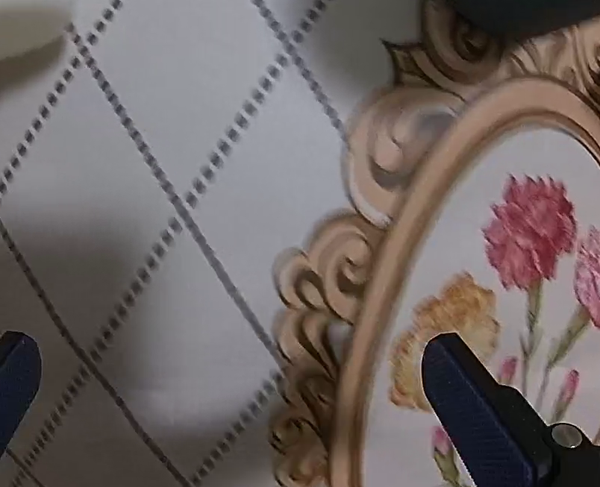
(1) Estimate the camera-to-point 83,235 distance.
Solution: About 136 millimetres.
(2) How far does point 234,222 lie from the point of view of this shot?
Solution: Point 234,222 sits about 144 millimetres away.
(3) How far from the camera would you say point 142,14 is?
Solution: About 129 millimetres from the camera.
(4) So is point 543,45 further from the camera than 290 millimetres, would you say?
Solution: no
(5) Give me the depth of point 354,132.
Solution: 146 millimetres from the camera.
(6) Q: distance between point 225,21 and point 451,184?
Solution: roughly 93 millimetres
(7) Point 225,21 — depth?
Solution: It's 134 millimetres away.
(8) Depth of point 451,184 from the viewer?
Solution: Point 451,184 sits about 152 millimetres away.
